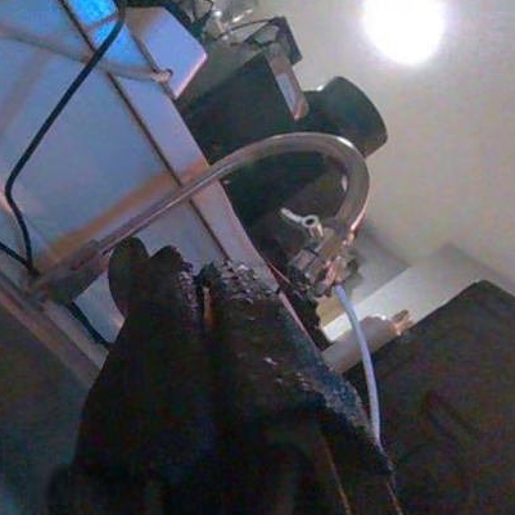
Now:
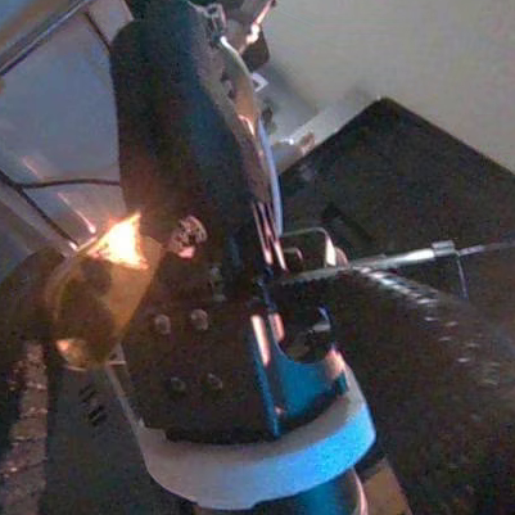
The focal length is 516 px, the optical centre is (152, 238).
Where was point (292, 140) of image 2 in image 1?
[384, 315]
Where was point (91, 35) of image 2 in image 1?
[191, 214]
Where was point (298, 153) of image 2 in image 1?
[392, 330]
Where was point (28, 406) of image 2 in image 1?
on the gripper
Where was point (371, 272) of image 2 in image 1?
moved
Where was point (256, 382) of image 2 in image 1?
out of view
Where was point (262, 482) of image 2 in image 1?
out of view
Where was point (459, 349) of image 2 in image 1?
on the gripper
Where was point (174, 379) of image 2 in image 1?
out of view
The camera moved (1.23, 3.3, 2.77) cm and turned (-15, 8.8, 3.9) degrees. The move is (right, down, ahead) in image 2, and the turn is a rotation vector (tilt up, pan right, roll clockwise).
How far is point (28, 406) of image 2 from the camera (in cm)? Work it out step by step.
Same point in image 1: it moves with the camera, so can't triangulate
Depth: about 7.4 cm
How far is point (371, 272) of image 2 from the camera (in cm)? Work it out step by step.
Same point in image 1: it moved, so can't triangulate
Depth: about 9.7 cm
